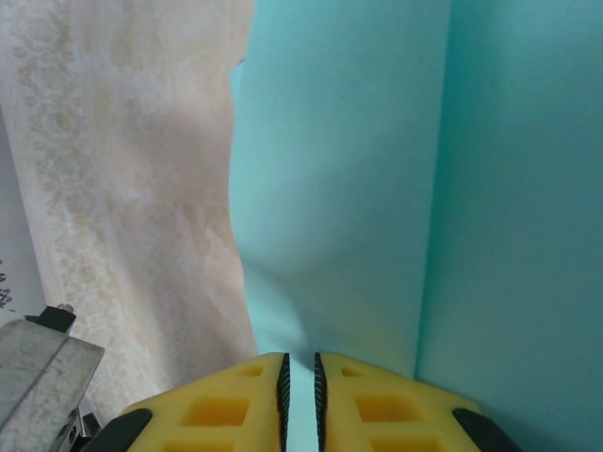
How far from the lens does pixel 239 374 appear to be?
3.05 inches

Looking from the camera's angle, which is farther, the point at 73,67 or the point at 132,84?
the point at 73,67

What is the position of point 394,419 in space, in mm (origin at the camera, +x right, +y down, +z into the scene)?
(18, 36, 71)

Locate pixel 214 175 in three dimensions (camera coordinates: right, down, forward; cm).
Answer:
(-2.8, -1.7, 11.8)

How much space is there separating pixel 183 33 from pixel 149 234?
3.59 inches

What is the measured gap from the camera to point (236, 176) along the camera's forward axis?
4.16 inches

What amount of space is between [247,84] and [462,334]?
0.08m

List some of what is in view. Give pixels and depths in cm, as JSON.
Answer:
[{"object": "paper", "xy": [377, 188], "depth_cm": 7.4}]

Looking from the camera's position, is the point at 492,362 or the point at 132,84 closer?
the point at 492,362

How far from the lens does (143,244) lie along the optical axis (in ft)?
0.58

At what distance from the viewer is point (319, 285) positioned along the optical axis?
91 millimetres

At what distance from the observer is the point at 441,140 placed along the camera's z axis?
63mm

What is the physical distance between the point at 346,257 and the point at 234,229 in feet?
0.13

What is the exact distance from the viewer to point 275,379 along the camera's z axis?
7.5 cm

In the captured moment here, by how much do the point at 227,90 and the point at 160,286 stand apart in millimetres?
106

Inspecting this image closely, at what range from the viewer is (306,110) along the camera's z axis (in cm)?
8.2

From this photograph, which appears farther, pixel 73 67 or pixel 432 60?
pixel 73 67

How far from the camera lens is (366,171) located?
0.07 metres
